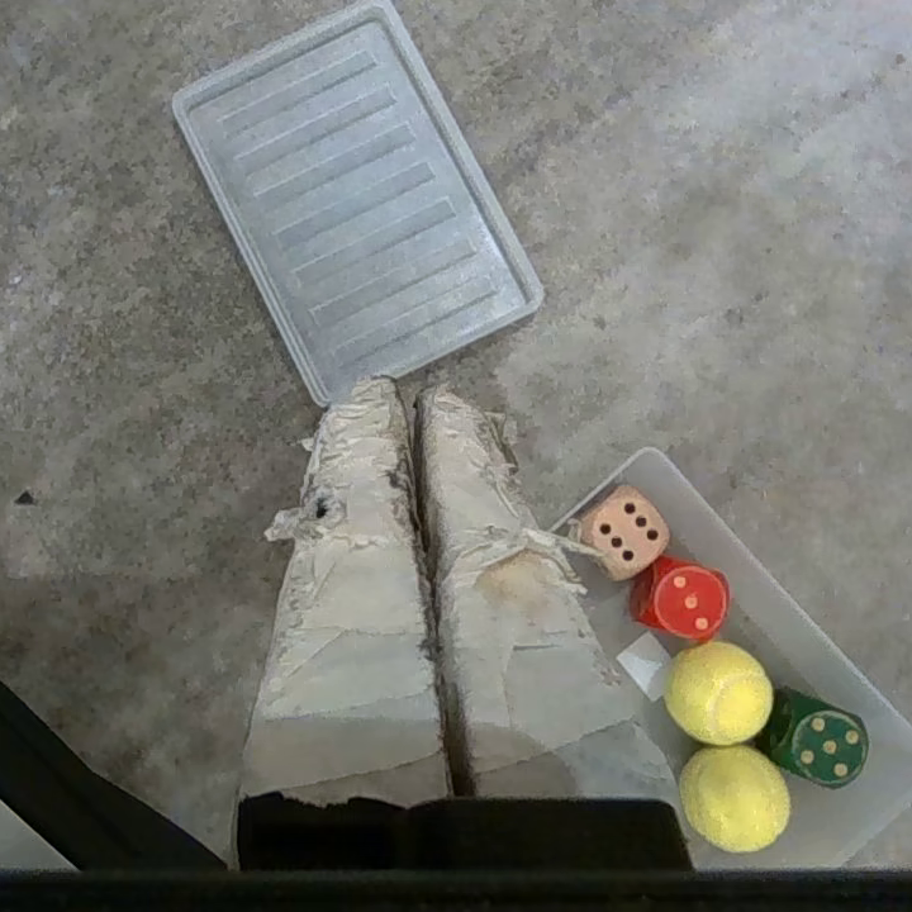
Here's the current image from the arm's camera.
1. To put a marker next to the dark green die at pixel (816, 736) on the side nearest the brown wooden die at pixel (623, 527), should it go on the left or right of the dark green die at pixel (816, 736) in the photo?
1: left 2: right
1
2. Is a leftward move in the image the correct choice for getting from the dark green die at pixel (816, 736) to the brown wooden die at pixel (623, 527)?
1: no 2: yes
2
